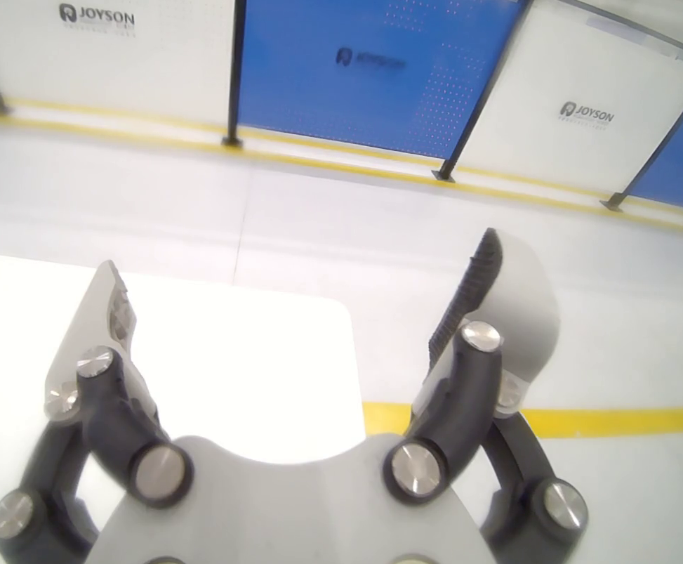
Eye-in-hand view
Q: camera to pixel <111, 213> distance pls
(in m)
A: 1.353 metres
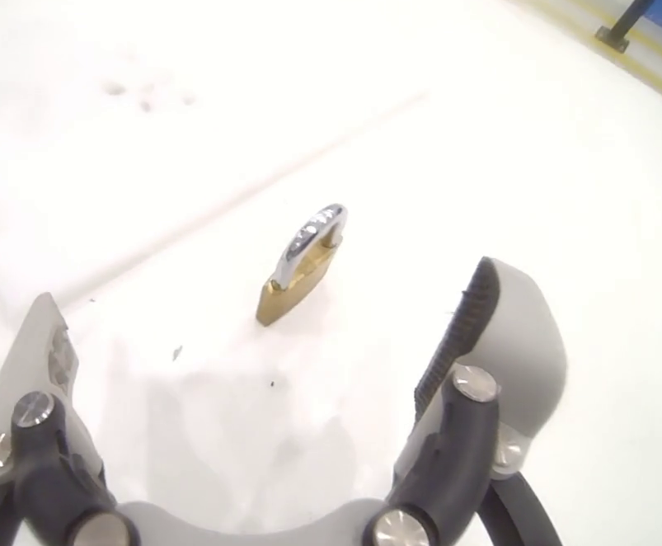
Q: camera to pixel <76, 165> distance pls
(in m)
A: 0.199 metres
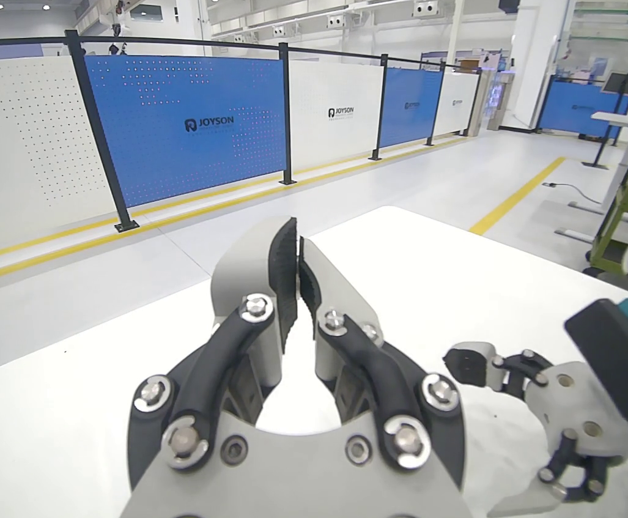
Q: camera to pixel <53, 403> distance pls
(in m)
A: 0.320 metres
